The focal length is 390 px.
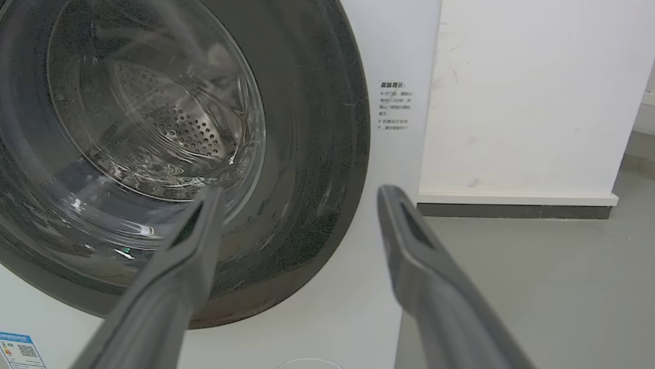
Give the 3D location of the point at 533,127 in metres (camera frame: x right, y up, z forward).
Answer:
(0.504, 0.142, 0.996)

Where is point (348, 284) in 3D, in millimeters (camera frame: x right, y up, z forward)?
(24, -120, 475)

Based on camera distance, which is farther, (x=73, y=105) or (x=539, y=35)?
(x=539, y=35)

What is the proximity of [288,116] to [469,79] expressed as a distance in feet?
2.396

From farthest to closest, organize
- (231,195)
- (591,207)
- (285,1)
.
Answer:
1. (591,207)
2. (231,195)
3. (285,1)

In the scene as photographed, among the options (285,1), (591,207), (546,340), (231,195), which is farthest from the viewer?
(591,207)

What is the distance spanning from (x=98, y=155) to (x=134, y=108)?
84mm

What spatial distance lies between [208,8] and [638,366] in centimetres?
84.7

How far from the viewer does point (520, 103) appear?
3.186 ft

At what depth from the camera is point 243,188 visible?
0.420 meters

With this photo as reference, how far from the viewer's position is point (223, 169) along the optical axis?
1.510 ft

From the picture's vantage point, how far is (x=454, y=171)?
41.96 inches

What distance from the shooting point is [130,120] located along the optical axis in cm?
45.0

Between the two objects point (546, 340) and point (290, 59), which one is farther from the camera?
point (546, 340)

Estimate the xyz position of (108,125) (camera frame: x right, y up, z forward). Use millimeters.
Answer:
(-267, 72, 452)

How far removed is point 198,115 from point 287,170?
14.5 centimetres

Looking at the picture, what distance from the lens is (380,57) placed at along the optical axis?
13.99 inches

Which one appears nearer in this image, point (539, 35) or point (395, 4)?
point (395, 4)

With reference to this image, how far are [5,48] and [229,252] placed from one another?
31.7 cm

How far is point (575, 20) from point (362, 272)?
802 mm

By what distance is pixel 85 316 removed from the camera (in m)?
0.528

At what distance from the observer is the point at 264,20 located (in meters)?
0.314

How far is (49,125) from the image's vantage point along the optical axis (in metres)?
0.434
